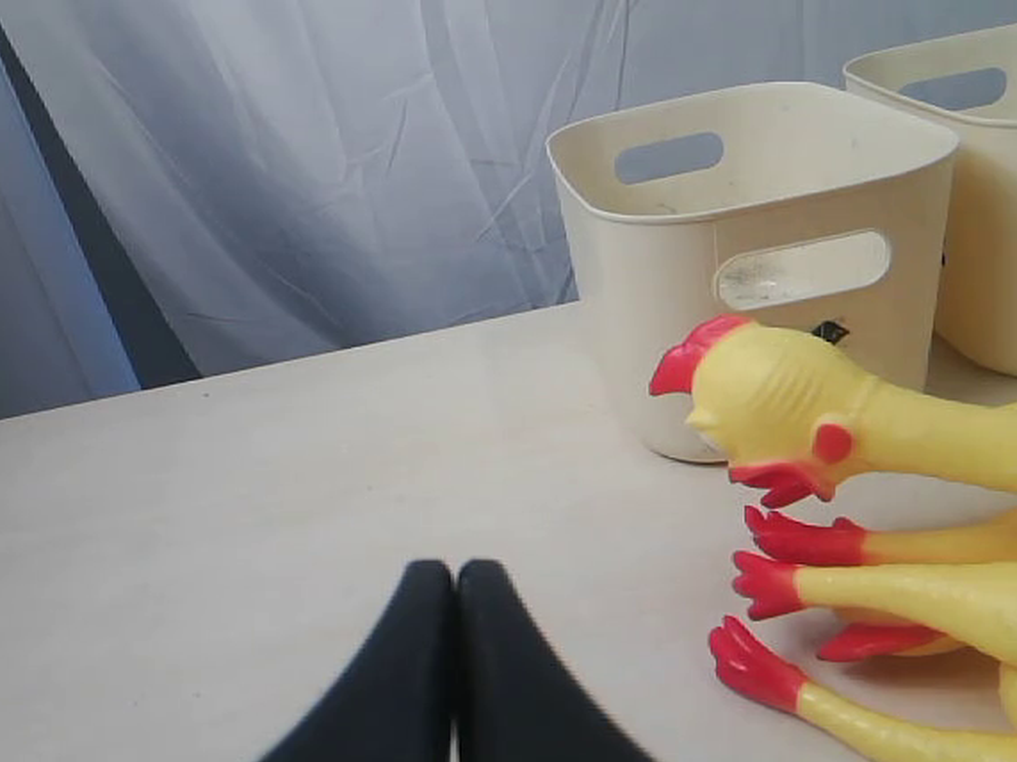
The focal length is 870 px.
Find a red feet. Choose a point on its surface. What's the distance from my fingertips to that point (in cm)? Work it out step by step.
Where the fingertips would meet: at (460, 621), depth ≈ 12.0 cm
Red feet: at (748, 668), depth ≈ 32.2 cm
Forward = object depth - fingertip depth = 32.2 - 12.0 = 20.2 cm
Right of the fingertips ≈ 10.8 cm
Down from the fingertips ≈ 7.1 cm
Straight-line distance = sqrt(forward^2 + right^2 + down^2) = sqrt(20.2^2 + 10.8^2 + 7.1^2) = 24.0 cm
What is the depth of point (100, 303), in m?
0.999
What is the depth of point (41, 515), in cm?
56.5
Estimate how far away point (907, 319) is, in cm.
43.0
